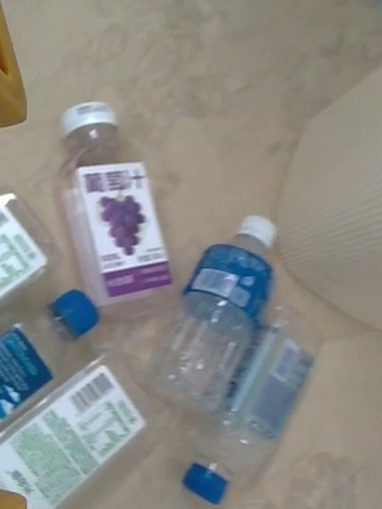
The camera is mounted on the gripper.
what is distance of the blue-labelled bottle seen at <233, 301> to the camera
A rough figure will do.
37 centimetres
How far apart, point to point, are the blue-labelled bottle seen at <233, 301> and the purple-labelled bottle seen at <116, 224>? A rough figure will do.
10 centimetres
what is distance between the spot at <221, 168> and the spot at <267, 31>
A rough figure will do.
17 centimetres
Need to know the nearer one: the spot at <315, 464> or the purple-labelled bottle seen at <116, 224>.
The purple-labelled bottle seen at <116, 224>
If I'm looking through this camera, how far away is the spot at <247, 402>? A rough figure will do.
37 centimetres
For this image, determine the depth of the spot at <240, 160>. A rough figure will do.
48 centimetres
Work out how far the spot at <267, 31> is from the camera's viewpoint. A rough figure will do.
54 centimetres
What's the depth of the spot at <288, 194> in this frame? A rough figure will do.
47 centimetres
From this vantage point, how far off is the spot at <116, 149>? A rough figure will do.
42 centimetres
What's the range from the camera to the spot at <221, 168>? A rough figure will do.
47 centimetres
